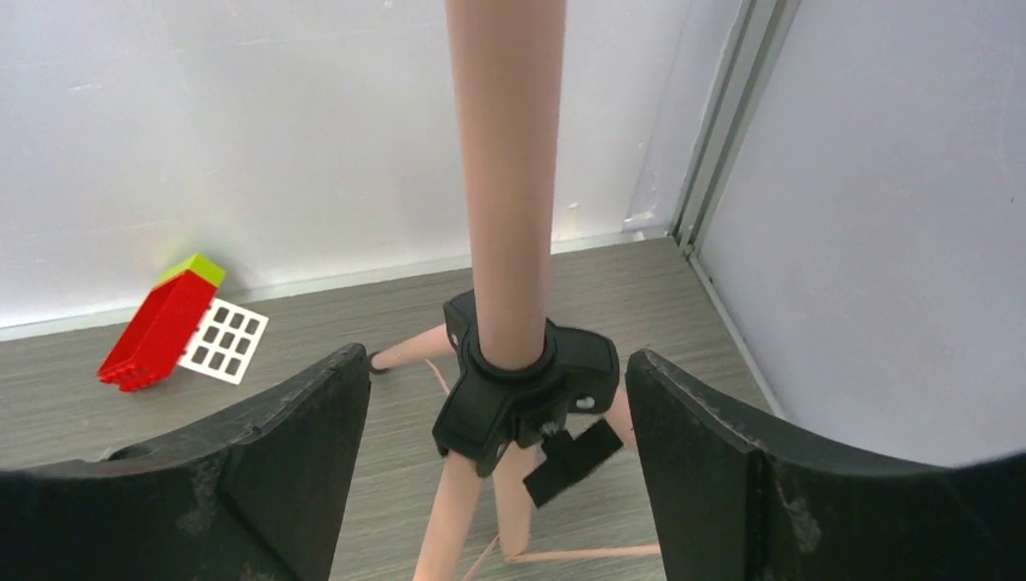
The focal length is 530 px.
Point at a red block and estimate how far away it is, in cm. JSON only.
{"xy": [148, 350], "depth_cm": 42.2}
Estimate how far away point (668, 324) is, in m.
0.50
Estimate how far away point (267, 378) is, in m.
0.47
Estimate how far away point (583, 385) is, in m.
0.16
